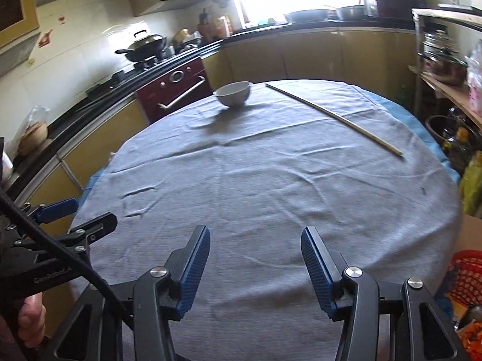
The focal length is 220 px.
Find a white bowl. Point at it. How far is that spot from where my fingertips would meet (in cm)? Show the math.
Where the fingertips would meet: pixel (255, 232), depth ~ 12.9 cm
White bowl: pixel (233, 95), depth ~ 58.1 cm
Forward = object depth - fingertip depth = 58.1 - 12.9 = 45.2 cm
Right of the fingertips ~ -5.8 cm
Down from the fingertips ~ -25.4 cm
Straight-line distance = sqrt(forward**2 + right**2 + down**2) = sqrt(45.2**2 + (-5.8)**2 + (-25.4)**2) = 52.2 cm
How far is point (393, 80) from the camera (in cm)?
122.2
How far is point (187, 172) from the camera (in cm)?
43.0
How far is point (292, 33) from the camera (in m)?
1.276
